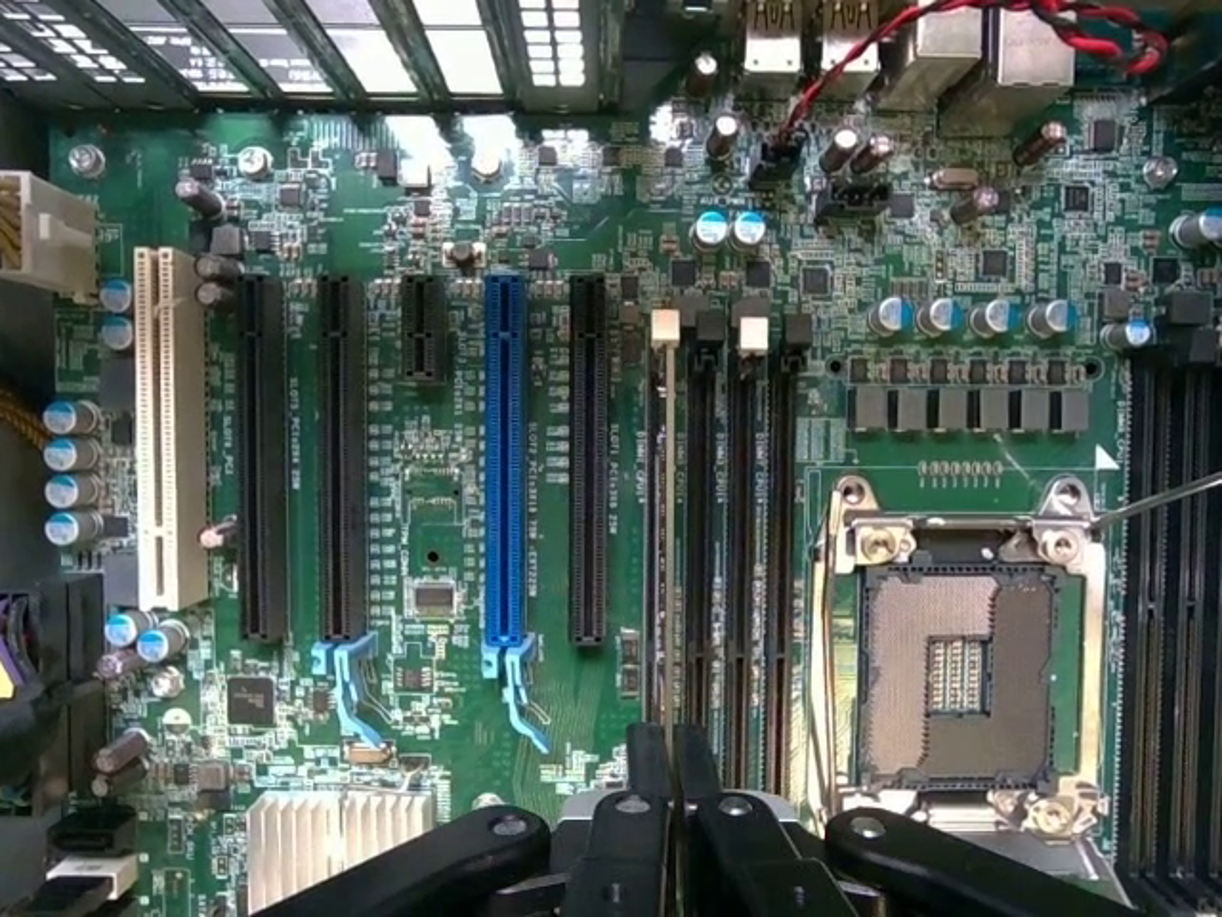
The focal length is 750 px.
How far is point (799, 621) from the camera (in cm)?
19.3
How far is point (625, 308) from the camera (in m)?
0.191
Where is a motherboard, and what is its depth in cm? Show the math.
Pixel: (489, 440)
Opposite edges: (47, 497), (1128, 474)
Size in pixels = √((1128 - 47)² + (497 - 474)²) = 1081 px
True size ≈ 27.3 cm
Distance from the camera = focal length × true size / size in pixels = 750 × 27.3 / 1081 = 18.9 cm
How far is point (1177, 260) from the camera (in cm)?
19.1
